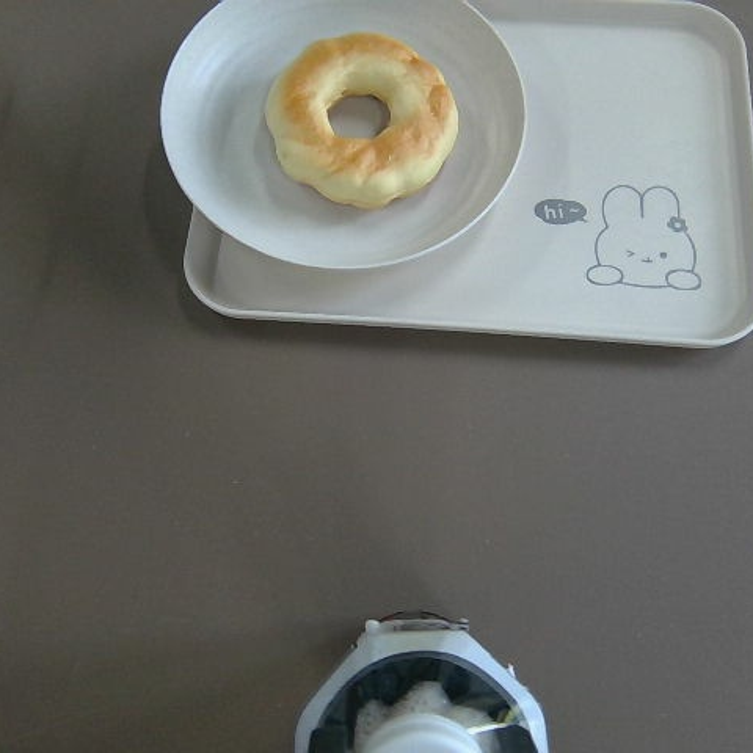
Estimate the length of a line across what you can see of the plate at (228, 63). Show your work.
True span ≈ 19.7 cm
Opposite edges: (162, 134), (524, 134)
Apparent span = 524 − 162 = 362 px
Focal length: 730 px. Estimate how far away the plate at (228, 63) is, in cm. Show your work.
Depth = focal length × true span / apparent span = 730 × 19.7 / 362 = 39.7 cm
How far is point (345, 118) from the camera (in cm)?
42.2
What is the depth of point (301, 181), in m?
0.397
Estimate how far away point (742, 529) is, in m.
0.349
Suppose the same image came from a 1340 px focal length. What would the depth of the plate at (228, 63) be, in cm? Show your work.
Depth = focal length × true span / apparent span = 1340 × 19.7 / 362 = 72.9 cm
